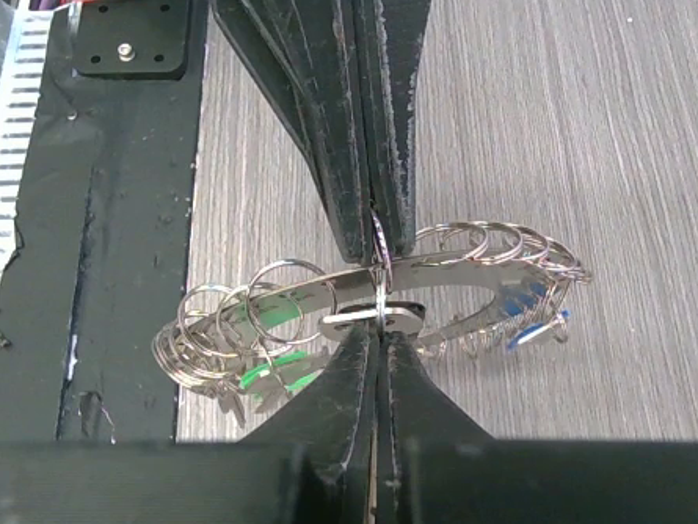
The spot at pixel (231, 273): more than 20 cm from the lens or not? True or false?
true
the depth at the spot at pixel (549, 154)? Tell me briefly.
The spot at pixel (549, 154) lies at roughly 37.0 cm from the camera.
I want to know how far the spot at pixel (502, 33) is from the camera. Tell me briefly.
The spot at pixel (502, 33) sits 40.2 cm from the camera.
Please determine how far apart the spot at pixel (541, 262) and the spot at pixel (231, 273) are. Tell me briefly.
Going straight from the spot at pixel (541, 262) to the spot at pixel (231, 273) covers 22.1 cm.
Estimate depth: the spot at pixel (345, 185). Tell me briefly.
Looking through the camera, the spot at pixel (345, 185) is about 13.0 cm away.
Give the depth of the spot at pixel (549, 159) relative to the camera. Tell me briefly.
Relative to the camera, the spot at pixel (549, 159) sits at a depth of 36.9 cm.
